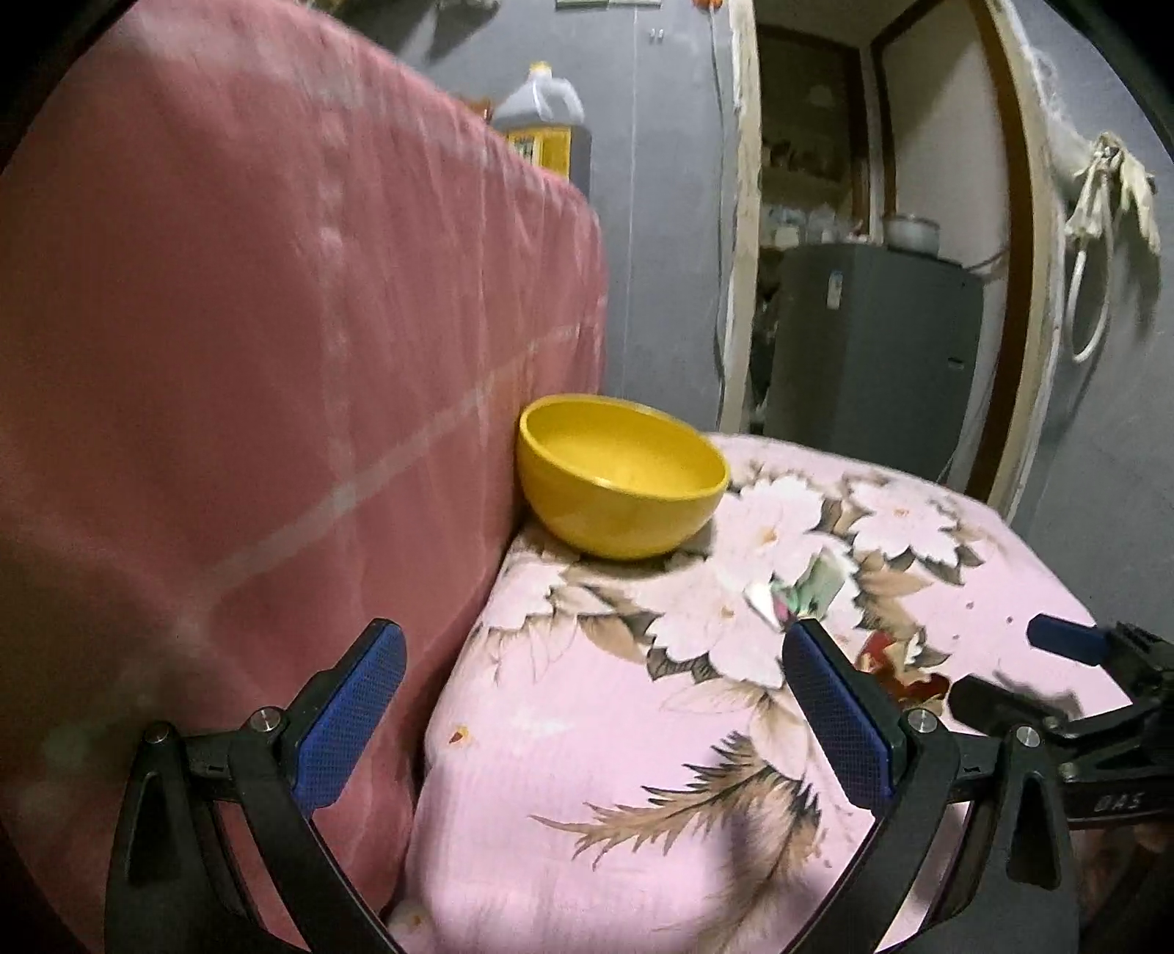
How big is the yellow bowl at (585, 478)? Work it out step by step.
Actual size ≈ 11.6 cm
Opposite edges: (517, 454), (717, 504)
Size in pixels = √((717 - 517)² + (504 - 454)²) = 206 px
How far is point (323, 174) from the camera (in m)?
0.065
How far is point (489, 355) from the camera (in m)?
0.198
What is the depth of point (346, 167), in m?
0.071
